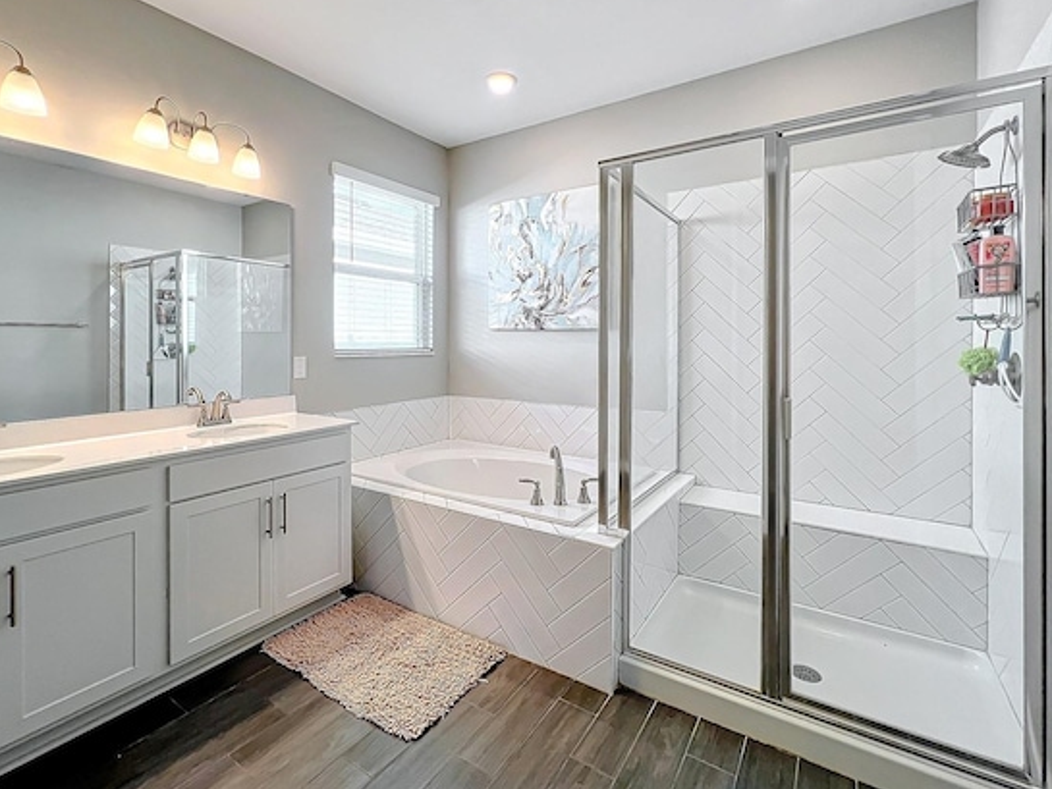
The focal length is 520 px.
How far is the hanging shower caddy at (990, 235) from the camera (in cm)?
155.4
